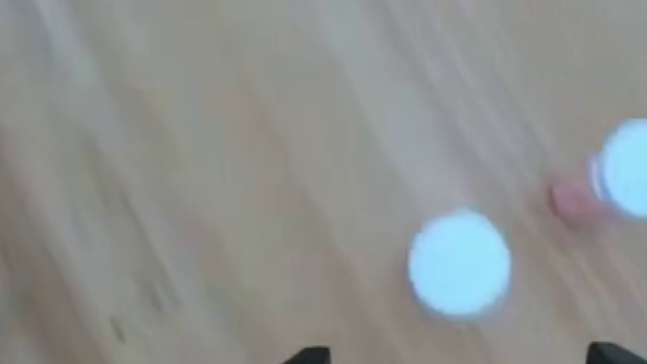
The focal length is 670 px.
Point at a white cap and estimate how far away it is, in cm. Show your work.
Position in the image: (459, 260)
Opposite edges: (436, 219), (483, 312)
Span in the image = sqrt((483 - 436)**2 + (312 - 219)**2) = 104 px
Real span ~ 2.7 cm
Depth = focal length * real span / span in the image = 670 * 2.7 / 104 = 17.4 cm
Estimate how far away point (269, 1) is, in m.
0.23
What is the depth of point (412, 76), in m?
0.23
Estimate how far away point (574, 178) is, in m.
0.23
